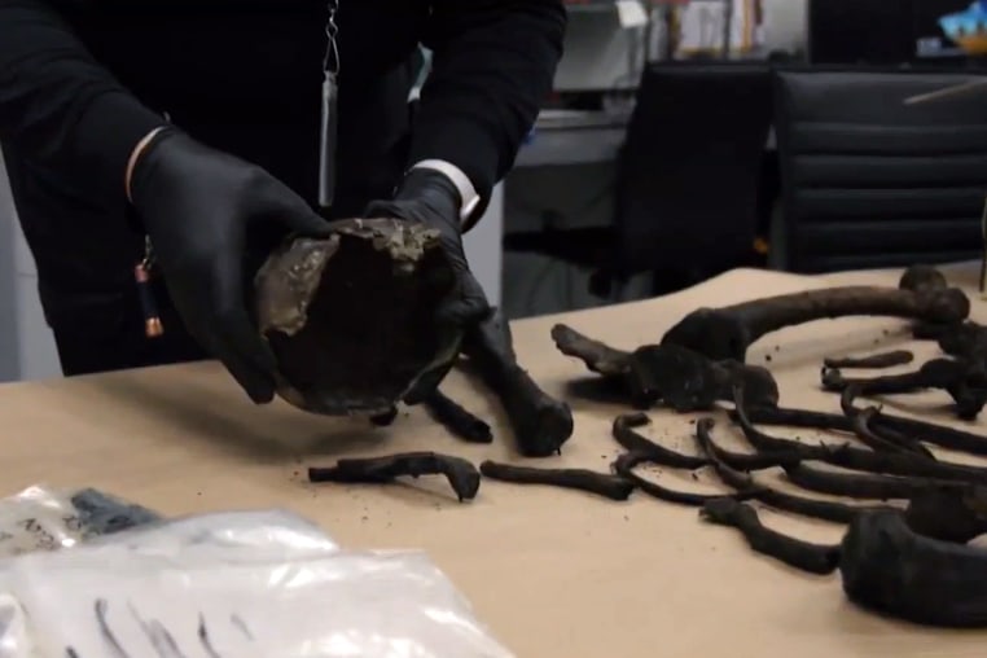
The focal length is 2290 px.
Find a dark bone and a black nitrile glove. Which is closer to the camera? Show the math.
Dark bone: at (805, 310), depth ~ 233.7 cm
Black nitrile glove: at (215, 242), depth ~ 199.6 cm
Depths: 199.6 < 233.7
Closer to the camera: black nitrile glove
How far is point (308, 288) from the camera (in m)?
1.941
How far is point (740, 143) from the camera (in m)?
4.799
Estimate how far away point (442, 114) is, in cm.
231.2
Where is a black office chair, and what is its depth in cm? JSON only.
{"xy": [693, 171], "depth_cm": 484.6}
